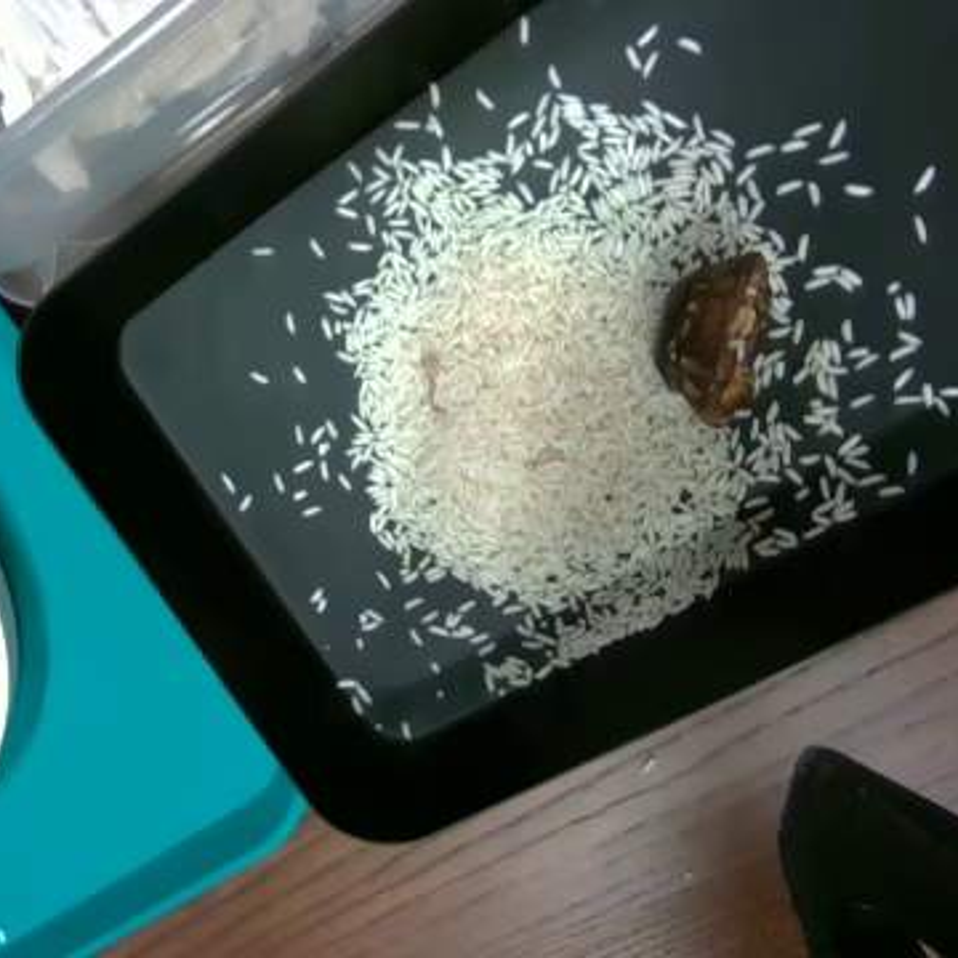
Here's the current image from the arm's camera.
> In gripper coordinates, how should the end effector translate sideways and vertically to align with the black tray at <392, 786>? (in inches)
right by 0.3in, down by 5.2in
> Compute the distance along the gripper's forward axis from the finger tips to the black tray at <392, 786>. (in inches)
approx. 5.4in
